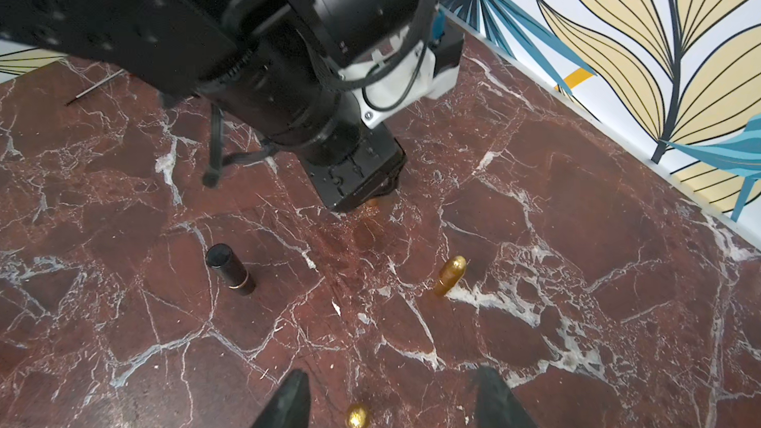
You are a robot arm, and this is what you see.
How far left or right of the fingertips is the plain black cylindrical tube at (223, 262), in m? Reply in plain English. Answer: It comes to 0.131 m left.
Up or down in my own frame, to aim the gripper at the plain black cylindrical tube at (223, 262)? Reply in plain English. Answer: Shift down.
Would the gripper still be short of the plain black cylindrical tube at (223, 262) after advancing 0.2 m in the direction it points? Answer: No
